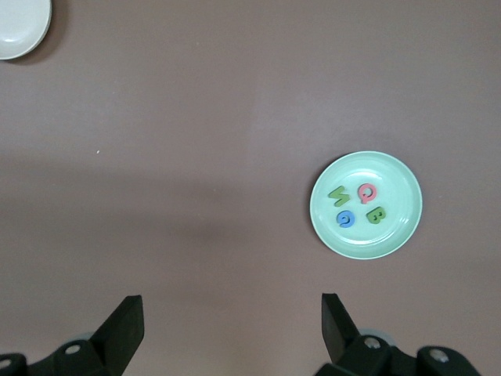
The pale mint green plate measures 8 inches across.
